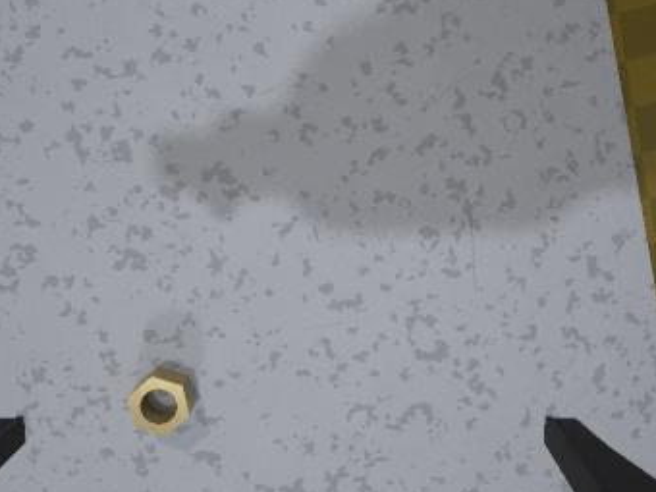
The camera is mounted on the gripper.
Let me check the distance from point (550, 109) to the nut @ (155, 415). about 5.9 inches
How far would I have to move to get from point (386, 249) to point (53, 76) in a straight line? about 4.2 inches
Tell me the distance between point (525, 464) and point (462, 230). about 3.1 inches
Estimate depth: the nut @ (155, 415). about 7.2 inches
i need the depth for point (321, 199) about 7.0 inches
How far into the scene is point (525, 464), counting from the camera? about 7.6 inches
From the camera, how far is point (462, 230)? about 7.1 inches
